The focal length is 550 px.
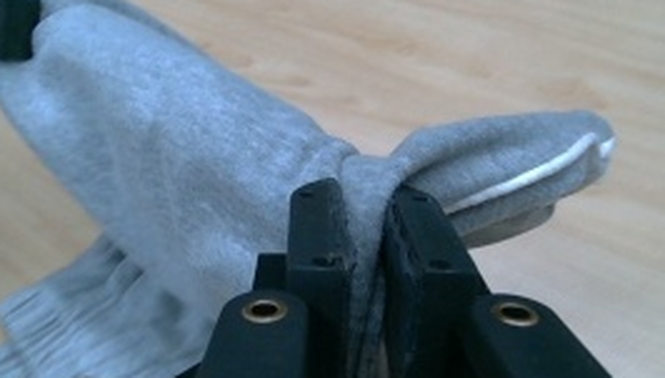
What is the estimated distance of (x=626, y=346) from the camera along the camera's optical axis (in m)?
0.221

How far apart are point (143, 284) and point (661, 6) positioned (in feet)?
1.192

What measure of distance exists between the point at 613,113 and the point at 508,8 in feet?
0.385

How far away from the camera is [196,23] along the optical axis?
16.37 inches

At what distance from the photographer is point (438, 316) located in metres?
0.076

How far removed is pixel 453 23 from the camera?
37.7cm

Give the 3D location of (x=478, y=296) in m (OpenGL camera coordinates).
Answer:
(0.020, -0.015, -0.076)

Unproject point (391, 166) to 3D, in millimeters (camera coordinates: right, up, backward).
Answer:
(12, 4, -111)

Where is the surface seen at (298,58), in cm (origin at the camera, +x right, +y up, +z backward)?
(-2.3, 8.8, -37.3)

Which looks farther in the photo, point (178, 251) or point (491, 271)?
point (491, 271)

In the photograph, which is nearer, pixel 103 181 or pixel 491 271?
pixel 103 181

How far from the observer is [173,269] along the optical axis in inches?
6.50

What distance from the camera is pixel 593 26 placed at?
36.0cm

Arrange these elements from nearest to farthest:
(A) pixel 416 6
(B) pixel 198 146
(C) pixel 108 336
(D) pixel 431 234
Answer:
(D) pixel 431 234, (B) pixel 198 146, (C) pixel 108 336, (A) pixel 416 6

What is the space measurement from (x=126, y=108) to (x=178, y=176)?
1.17 inches

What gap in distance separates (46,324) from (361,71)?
23.3 centimetres

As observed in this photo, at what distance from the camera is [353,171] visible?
4.47 inches

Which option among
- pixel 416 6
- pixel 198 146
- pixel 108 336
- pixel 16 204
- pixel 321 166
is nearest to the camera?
pixel 321 166

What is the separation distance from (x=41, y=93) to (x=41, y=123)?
0.035ft

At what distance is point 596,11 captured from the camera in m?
0.370

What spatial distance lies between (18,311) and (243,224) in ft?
0.626

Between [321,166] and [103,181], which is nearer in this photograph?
[321,166]

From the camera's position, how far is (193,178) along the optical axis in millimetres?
141
